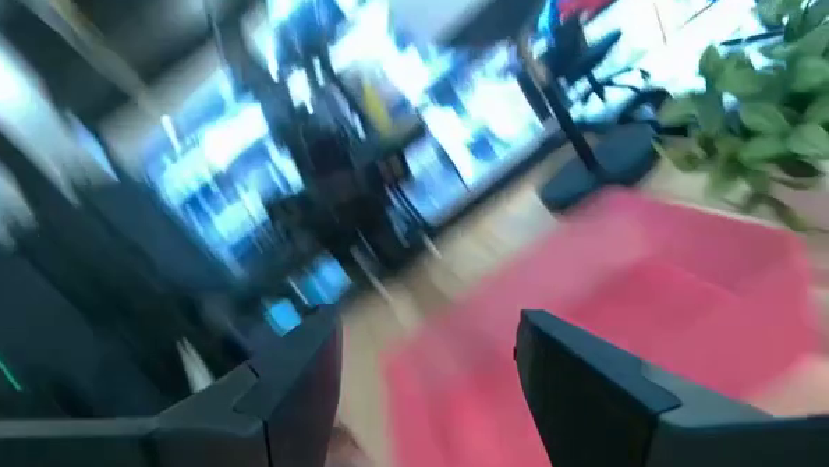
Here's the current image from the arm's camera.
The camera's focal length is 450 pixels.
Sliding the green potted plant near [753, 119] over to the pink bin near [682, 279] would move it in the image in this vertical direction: down.
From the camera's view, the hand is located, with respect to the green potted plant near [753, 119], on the left.
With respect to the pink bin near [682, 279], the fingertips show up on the left side of the frame.
